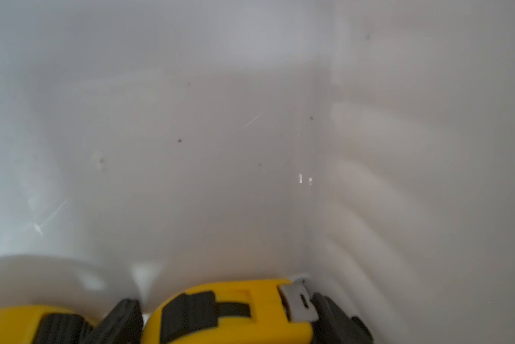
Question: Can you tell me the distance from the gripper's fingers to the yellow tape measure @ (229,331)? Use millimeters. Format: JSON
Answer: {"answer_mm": 24}

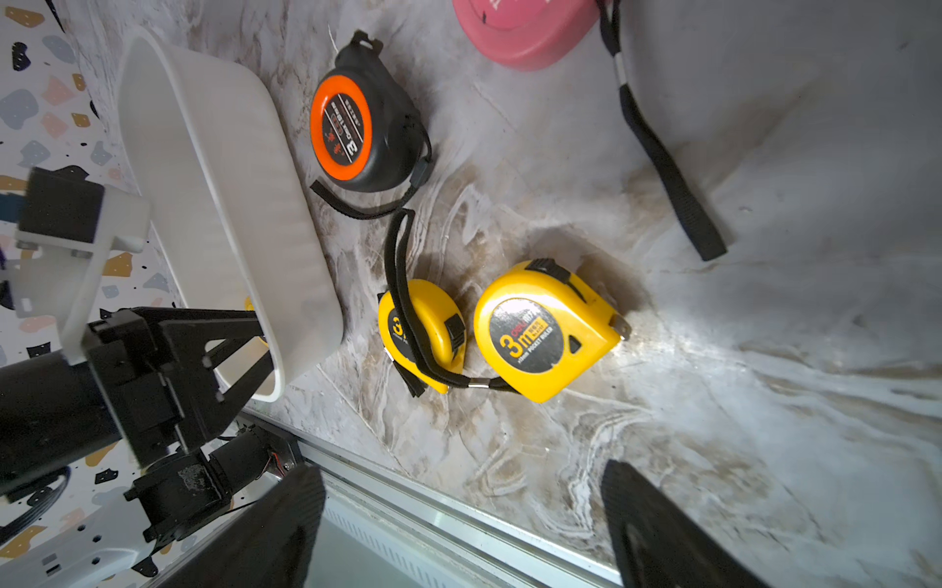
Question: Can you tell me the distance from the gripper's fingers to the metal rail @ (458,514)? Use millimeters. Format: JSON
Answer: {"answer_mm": 204}

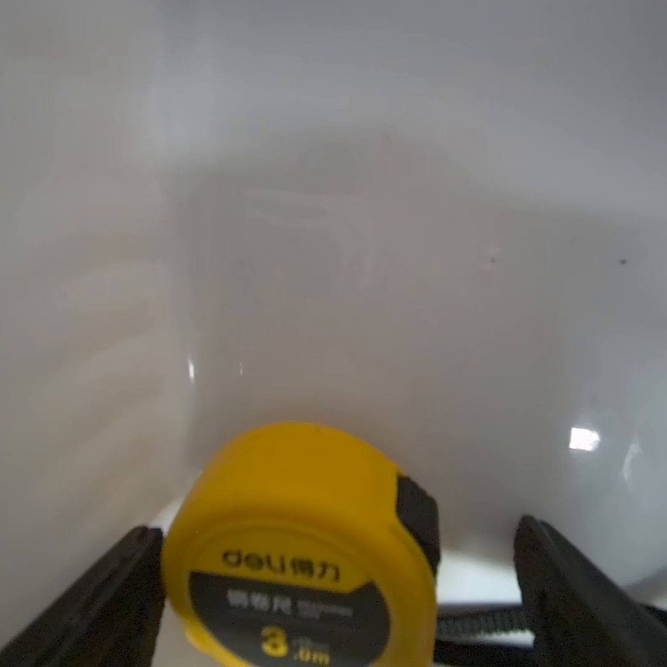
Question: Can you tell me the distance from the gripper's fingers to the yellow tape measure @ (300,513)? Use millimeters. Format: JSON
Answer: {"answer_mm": 29}

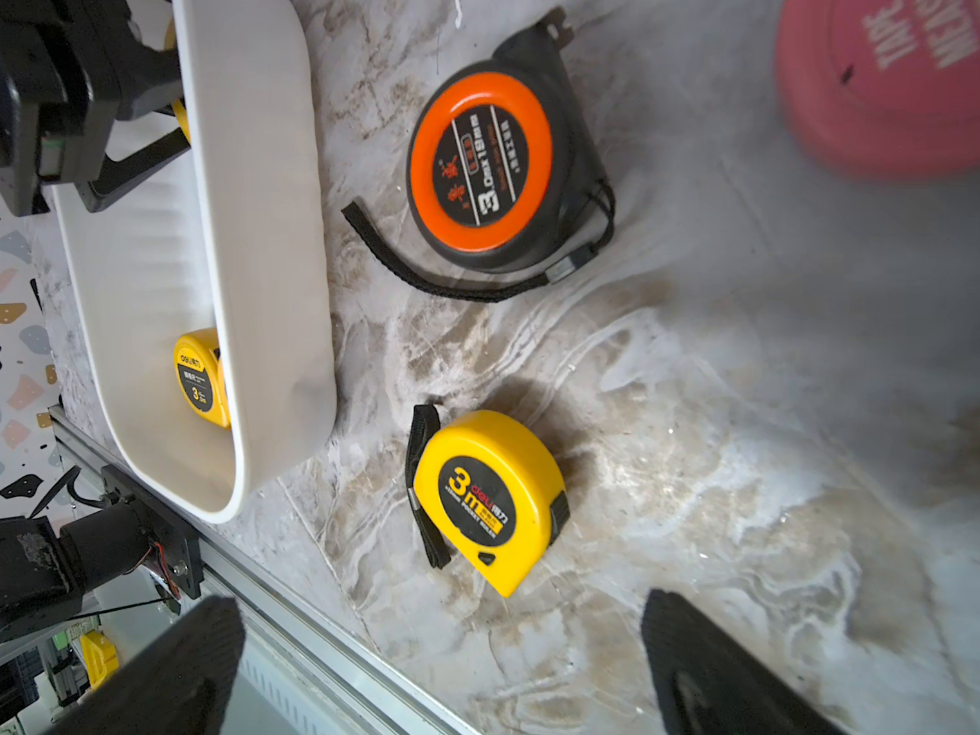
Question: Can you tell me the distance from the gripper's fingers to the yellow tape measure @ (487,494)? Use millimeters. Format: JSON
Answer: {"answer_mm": 64}

